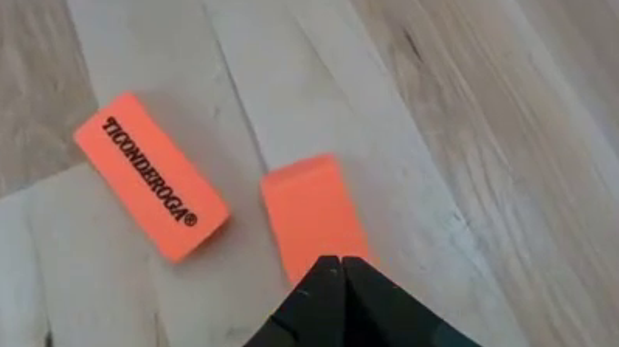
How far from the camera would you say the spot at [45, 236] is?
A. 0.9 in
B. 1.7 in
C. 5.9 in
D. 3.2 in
C
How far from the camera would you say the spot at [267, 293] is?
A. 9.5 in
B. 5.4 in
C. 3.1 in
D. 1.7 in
B
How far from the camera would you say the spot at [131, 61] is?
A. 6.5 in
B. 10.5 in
A
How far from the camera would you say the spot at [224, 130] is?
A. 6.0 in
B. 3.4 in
A
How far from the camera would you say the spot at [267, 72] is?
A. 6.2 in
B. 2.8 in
A
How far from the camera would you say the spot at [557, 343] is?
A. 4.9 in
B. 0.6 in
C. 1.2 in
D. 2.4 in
A
